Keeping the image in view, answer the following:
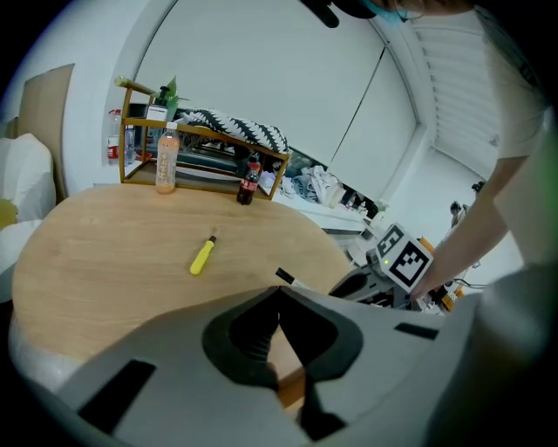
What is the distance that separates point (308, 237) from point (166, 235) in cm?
45.5

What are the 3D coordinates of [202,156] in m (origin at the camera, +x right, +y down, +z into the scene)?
(-0.638, -0.568, 0.932)

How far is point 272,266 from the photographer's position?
0.312 metres

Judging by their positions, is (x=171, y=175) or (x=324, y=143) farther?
(x=324, y=143)

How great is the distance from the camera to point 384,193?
7.047 feet

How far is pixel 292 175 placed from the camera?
1.368 meters

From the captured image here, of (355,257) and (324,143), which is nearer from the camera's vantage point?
(324,143)

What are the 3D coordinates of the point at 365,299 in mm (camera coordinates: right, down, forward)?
(141, 123, 176)

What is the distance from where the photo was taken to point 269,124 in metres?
0.829

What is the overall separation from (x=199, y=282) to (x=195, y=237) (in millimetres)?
119

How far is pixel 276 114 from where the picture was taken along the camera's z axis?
80.0 centimetres

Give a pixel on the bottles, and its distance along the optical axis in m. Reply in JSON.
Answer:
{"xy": [166, 161], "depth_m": 0.294}

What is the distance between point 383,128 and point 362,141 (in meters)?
0.488

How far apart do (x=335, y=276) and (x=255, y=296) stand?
1.162 feet

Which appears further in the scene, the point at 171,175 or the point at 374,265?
the point at 171,175

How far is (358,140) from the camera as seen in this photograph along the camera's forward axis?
3.995 feet

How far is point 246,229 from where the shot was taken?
39.2 cm

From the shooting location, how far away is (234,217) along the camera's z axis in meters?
0.416
